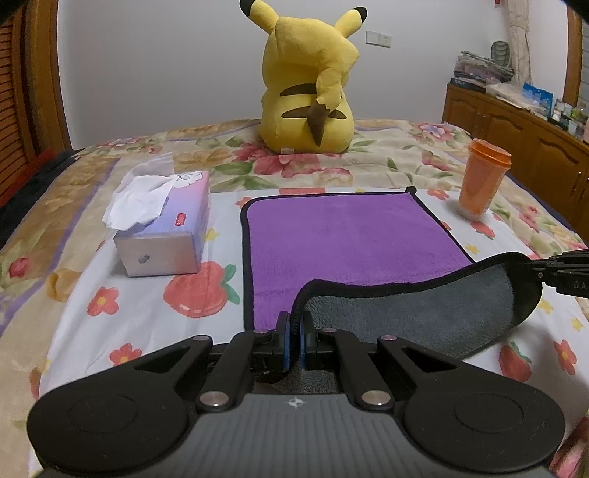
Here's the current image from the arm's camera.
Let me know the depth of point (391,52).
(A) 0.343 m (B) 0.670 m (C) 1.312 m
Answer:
(C)
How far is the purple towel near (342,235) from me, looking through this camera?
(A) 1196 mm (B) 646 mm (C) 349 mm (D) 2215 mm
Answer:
(C)
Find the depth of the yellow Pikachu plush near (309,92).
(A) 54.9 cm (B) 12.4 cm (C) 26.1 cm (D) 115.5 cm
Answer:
(A)
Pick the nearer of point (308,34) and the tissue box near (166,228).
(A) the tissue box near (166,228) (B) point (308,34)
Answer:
(A)
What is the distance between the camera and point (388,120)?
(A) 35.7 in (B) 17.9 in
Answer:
(A)
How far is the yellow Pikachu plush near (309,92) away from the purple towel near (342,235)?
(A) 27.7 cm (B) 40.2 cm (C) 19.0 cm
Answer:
(B)
